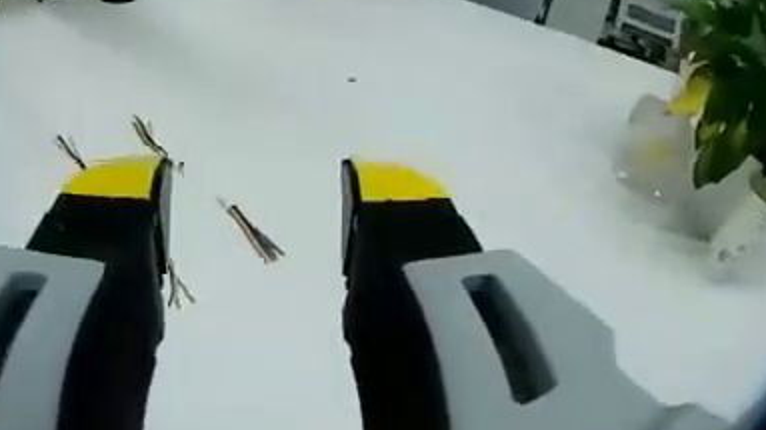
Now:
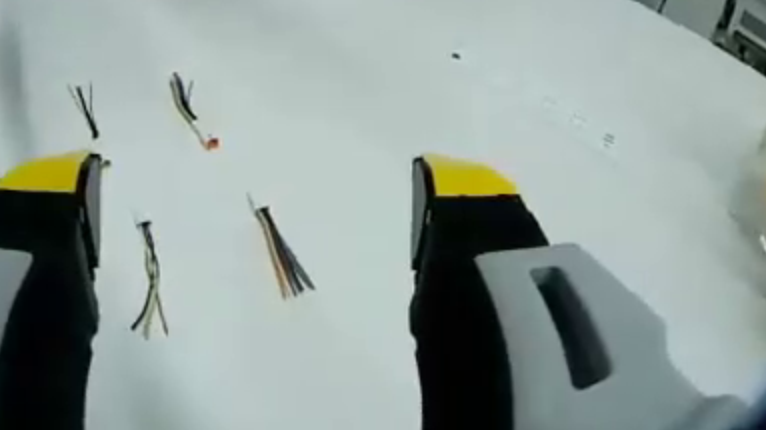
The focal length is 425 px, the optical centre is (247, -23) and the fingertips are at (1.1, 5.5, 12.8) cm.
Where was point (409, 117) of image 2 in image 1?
[332, 131]
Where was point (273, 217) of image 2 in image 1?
[241, 211]
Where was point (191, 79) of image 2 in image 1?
[148, 118]
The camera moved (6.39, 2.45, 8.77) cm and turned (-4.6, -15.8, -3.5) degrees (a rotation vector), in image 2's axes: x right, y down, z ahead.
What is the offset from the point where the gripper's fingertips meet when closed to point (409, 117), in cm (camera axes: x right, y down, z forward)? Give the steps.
In image 1: (332, 131)
Lens distortion: too large to triangulate
Depth ≈ 34.9 cm
Right of the camera ≈ 14.6 cm
Down from the camera ≈ 12.7 cm
From the fingertips = (right, down, depth) - fingertips = (14.6, 12.7, 34.9) - (1.1, 5.5, 12.8) = (13.5, 7.2, 22.1) cm
Between the fingers? no
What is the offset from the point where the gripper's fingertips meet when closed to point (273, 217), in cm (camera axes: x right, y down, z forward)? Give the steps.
In image 1: (241, 211)
Lens distortion: significant, but it mostly cancels in the depth
Corrected for the turn = (241, 211) rotated by (4.6, 15.8, 3.5) degrees = (345, 177)
Disparity in x = 345 - 273 = 72 px
Pixels from centre = 345 - 247 = 98 px
Depth = (focal length × move right - pixels from centre × move ahead) / disparity = (425 × 6.39 - 98 × 8.77) / 72 = (2715.75 - 859.46) / 72 = 1856.29 / 72 = 25.8 cm
Right of the camera ≈ 1.8 cm
Down from the camera ≈ 16.5 cm
From the fingertips = (right, down, depth) - fingertips = (1.8, 16.5, 25.8) - (1.1, 5.5, 12.8) = (0.7, 11.0, 13.0) cm
Between the fingers? no
